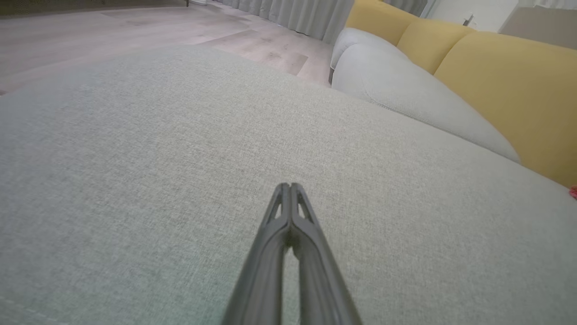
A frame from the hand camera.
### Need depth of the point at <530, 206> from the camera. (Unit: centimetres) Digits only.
27.9

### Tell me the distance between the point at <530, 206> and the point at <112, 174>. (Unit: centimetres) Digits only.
47.0

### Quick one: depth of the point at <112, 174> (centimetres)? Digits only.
15.7

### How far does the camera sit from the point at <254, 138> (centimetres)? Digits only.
22.2

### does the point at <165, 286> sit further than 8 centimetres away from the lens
Yes.

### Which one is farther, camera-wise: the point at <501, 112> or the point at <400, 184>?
point at <501, 112>

